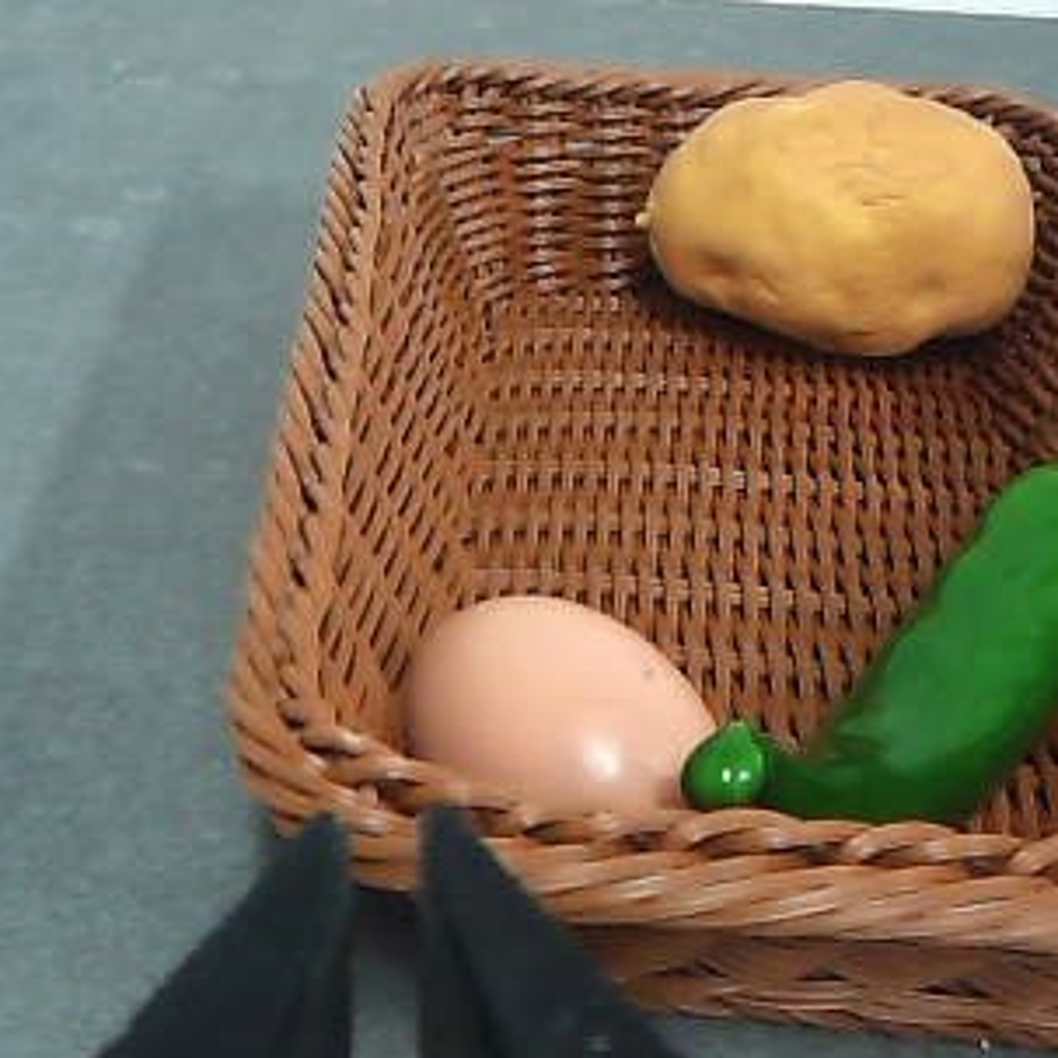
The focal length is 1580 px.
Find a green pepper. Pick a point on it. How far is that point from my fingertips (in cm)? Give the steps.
Where the fingertips would meet: at (398, 857), depth ≈ 12.3 cm
Green pepper: at (982, 665), depth ≈ 27.1 cm
Forward = object depth - fingertip depth = 27.1 - 12.3 = 14.8 cm
Right of the fingertips ≈ 10.1 cm
Down from the fingertips ≈ 0.2 cm
Total distance = √(forward² + right² + down²) = √(14.8² + 10.1² + 0.2²) = 17.9 cm
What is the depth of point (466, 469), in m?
0.357
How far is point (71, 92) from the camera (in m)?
0.582
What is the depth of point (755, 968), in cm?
23.0
